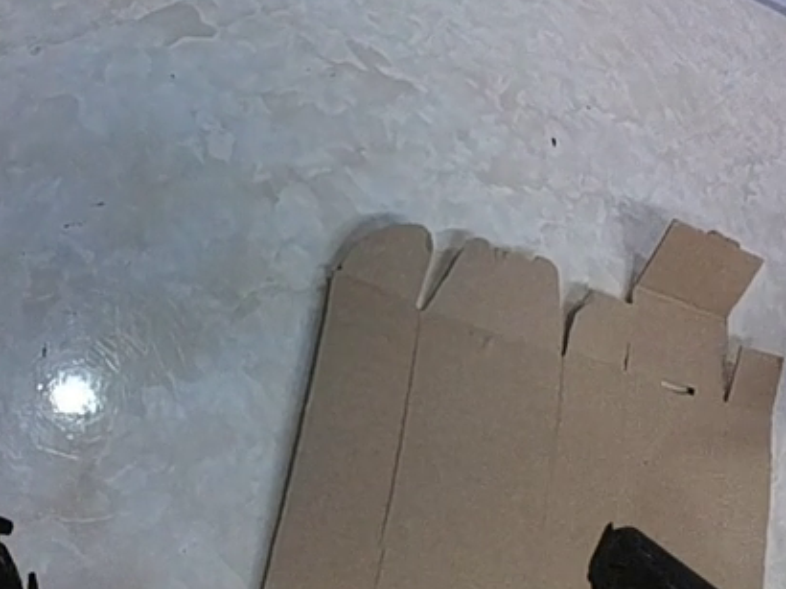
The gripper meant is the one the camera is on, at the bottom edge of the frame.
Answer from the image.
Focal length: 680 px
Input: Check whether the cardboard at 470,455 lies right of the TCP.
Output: yes
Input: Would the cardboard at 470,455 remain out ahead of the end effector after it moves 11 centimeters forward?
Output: yes
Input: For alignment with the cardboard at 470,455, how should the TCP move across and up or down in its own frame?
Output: right by 8.4 centimeters, down by 14.5 centimeters
